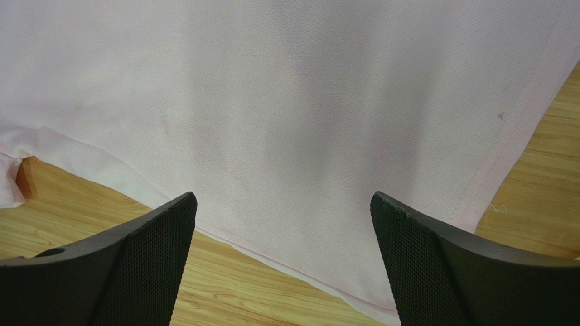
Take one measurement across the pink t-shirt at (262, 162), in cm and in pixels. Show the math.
Real size: about 36.0 cm
Edges: (46, 162), (515, 162)
Size in the image = 515 - 46 = 469 px
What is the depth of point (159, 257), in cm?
10.6
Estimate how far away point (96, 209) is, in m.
0.262
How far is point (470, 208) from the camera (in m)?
0.187
